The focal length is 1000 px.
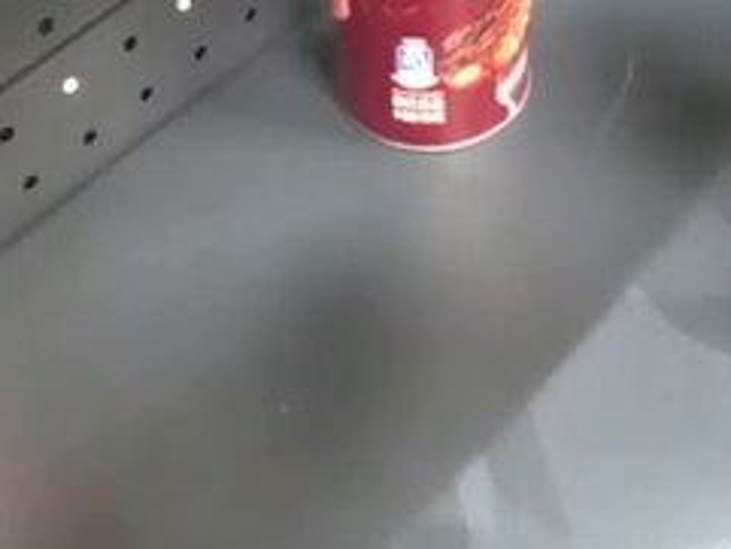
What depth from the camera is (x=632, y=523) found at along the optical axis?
0.855 feet

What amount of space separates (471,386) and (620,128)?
112 millimetres

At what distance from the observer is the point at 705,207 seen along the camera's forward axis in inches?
12.66

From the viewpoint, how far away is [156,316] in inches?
11.78

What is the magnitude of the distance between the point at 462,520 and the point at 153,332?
0.104m

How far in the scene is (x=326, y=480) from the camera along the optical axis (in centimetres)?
26.8

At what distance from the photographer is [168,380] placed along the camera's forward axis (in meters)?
0.287

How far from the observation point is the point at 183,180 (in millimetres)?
328

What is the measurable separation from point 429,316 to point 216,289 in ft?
0.211

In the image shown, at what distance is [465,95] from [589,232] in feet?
0.186

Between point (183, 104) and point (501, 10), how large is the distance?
11.8 centimetres

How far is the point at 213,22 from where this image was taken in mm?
334

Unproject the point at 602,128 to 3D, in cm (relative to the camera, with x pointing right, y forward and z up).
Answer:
(7.9, 33.9, 4.9)

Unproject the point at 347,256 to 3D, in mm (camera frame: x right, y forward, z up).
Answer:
(-5, 309, 6)

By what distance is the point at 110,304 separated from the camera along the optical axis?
302mm

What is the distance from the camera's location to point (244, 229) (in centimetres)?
31.6

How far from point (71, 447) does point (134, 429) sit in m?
0.018

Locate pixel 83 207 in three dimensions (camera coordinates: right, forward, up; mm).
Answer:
(-93, 325, 22)
